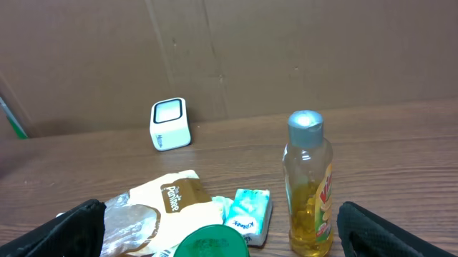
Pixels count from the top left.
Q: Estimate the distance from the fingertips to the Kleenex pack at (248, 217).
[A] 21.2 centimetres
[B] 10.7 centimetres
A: [A] 21.2 centimetres
